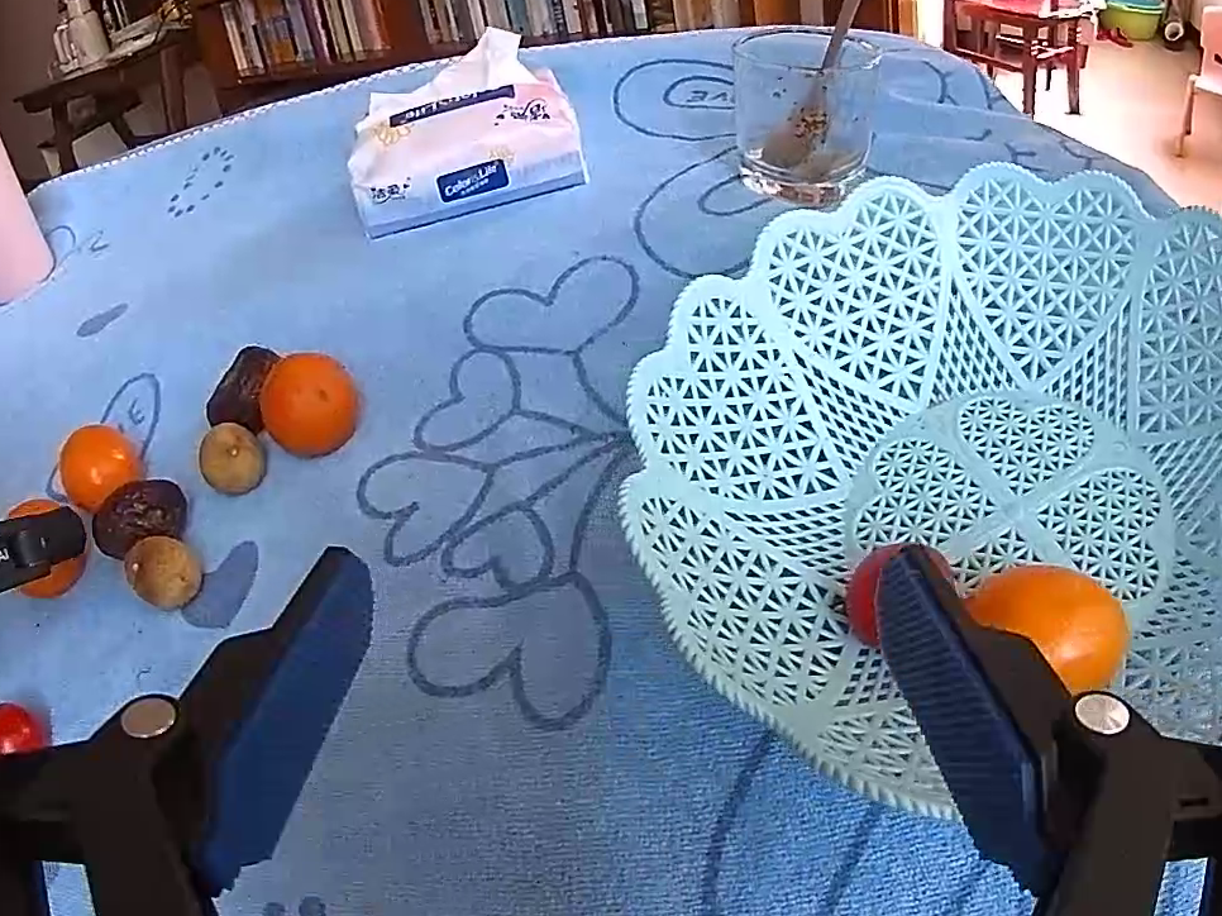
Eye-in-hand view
Question: Does a band rising from the image's bottom edge touch the tissue pack before it touches the orange located at column 1058, row 607? Answer in JSON.
Answer: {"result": "no"}

Question: Suppose a cable pulls the tissue pack and the orange located at column 1058, row 607 toward the lens at the same speed. Does the orange located at column 1058, row 607 arrive first? Answer in JSON.
Answer: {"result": "yes"}

Question: Flicking between left and right images of a stereo camera here, which would appear to jump more: the orange located at column 1058, row 607 or the tissue pack? Answer in JSON.
Answer: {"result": "the orange"}

Question: To stop the orange located at column 1058, row 607 from being pushed sideways into the tissue pack, which side of the orange located at column 1058, row 607 should a stopper go on, right or left, as the camera sees it? Answer in JSON.
Answer: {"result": "left"}

Question: If someone named the wrong side of the tissue pack for the orange located at column 1058, row 607 from the camera's view, which side would the error say: left or right? Answer in JSON.
Answer: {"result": "left"}

